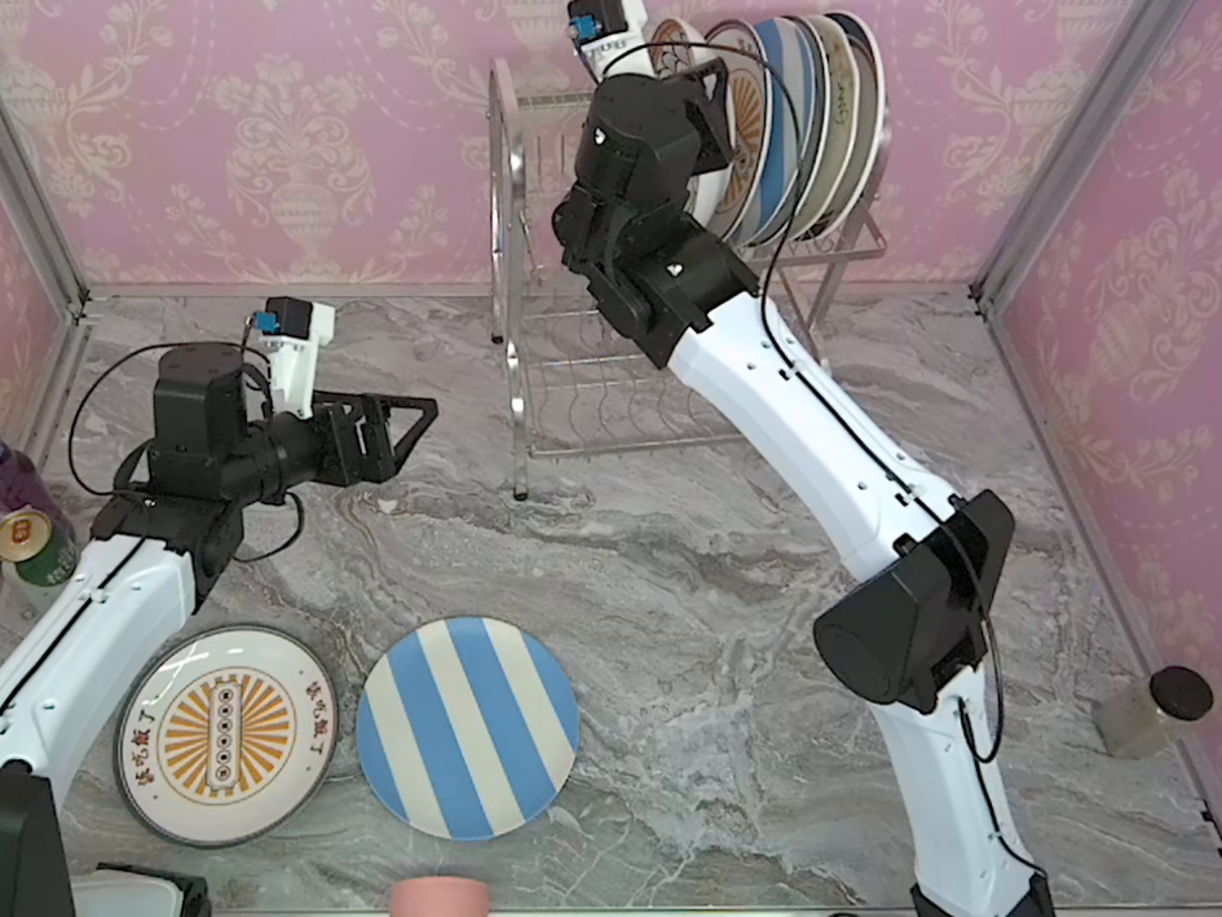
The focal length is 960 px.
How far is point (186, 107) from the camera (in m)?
1.068
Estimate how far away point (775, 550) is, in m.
0.999
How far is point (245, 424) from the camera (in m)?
0.684
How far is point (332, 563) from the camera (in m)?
0.992
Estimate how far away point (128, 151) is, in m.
1.114
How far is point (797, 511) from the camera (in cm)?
103.2
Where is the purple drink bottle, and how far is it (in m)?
(7, 479), 0.893 m
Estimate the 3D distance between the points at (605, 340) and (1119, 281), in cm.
56.1
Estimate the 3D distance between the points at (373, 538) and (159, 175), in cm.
50.4
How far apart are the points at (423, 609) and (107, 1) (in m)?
0.691
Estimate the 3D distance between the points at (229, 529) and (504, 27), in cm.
61.0
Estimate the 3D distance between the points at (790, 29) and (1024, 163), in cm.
49.9
